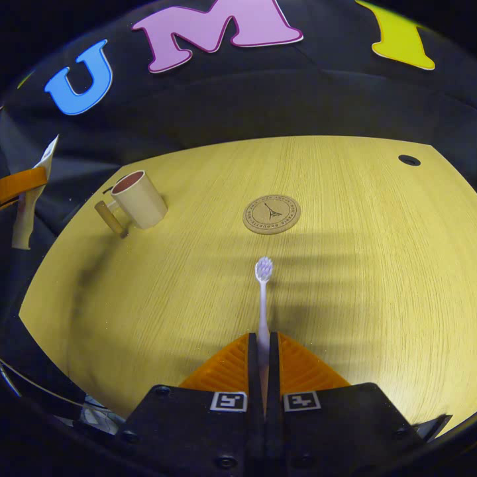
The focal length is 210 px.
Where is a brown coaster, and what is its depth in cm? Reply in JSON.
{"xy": [272, 212], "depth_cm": 34.2}
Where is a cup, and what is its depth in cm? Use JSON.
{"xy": [137, 199], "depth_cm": 33.3}
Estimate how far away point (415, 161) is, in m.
0.362
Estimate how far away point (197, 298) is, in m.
0.268
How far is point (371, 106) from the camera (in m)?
0.361
